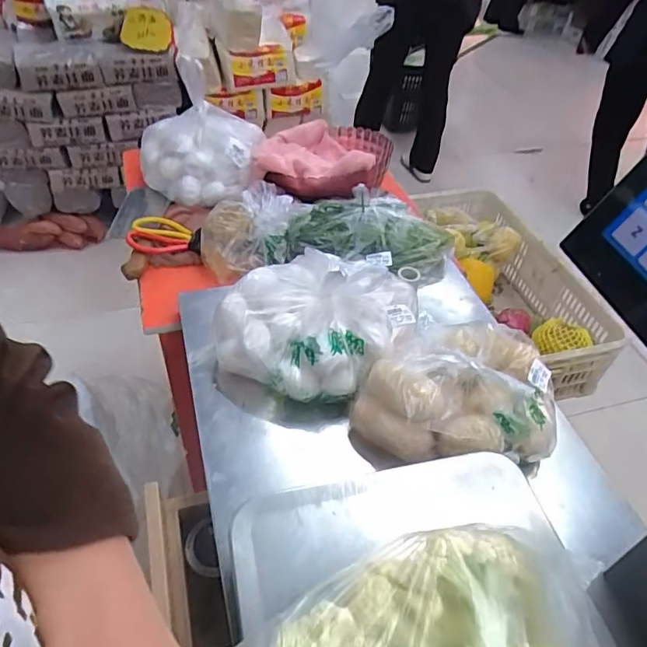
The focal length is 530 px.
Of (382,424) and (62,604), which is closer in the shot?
(62,604)

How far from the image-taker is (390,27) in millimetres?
2396

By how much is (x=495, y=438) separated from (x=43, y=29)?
89.14 inches

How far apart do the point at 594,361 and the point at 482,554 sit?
94.9cm

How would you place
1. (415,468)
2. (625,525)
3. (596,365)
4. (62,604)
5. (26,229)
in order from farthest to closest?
(26,229) > (596,365) > (625,525) > (415,468) > (62,604)

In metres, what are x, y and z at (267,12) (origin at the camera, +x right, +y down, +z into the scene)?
(-0.248, -1.364, 2.337)

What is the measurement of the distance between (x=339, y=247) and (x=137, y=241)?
360 millimetres

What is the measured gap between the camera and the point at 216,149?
3.374ft

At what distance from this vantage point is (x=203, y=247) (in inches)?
36.69

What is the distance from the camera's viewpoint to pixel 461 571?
0.349 meters

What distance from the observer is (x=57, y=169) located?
211.6 cm

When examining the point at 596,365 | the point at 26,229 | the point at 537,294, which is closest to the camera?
the point at 596,365

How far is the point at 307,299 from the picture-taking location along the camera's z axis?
684 mm

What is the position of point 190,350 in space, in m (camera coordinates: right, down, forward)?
(-0.187, 0.038, 0.747)

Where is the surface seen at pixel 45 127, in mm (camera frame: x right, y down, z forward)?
(-1044, -735, 1999)

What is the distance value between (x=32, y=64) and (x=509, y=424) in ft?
6.870

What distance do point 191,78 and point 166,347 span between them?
0.542 meters

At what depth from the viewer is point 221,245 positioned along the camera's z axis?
888 millimetres

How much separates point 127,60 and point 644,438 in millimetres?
2274

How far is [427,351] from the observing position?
2.050ft

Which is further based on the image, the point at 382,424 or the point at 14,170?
the point at 14,170

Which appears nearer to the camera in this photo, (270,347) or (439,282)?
(270,347)

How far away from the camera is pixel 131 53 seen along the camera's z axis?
1.885 meters
